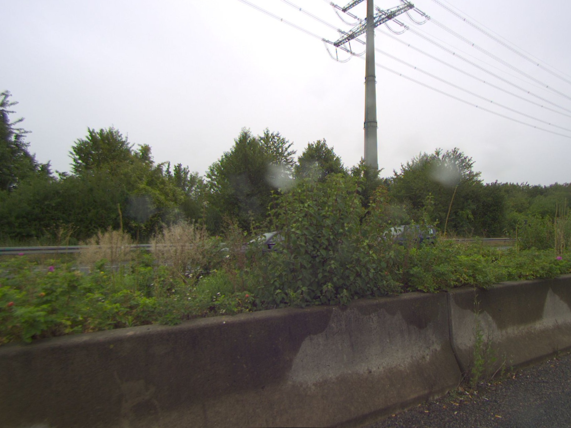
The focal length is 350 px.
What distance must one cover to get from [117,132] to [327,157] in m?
21.2

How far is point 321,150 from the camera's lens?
38720 millimetres

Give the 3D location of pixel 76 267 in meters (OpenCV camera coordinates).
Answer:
(-1.99, 0.49, 3.39)

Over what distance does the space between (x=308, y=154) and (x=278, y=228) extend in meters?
37.4

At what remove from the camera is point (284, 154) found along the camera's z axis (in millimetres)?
37093

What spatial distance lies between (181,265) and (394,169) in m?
41.6

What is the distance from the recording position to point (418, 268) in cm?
355

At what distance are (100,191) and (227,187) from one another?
797 cm

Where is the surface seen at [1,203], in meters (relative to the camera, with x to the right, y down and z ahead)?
(-8.96, -0.33, 11.33)

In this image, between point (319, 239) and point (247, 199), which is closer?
point (319, 239)

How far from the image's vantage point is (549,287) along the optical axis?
167 inches

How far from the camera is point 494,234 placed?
3997 cm

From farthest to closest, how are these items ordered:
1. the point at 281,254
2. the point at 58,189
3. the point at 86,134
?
the point at 86,134 → the point at 58,189 → the point at 281,254

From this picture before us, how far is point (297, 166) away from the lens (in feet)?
117

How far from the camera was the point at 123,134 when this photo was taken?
29.6m

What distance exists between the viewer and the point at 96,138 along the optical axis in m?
28.3

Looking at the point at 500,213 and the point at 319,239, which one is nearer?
the point at 319,239

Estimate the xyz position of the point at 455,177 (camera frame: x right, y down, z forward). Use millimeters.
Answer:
(17114, -3538, 34859)

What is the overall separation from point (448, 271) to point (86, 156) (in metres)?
29.7

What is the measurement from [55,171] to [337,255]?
28.8 meters

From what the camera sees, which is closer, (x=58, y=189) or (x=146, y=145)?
(x=58, y=189)

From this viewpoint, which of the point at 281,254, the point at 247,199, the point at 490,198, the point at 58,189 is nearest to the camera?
the point at 281,254

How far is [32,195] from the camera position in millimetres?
19015
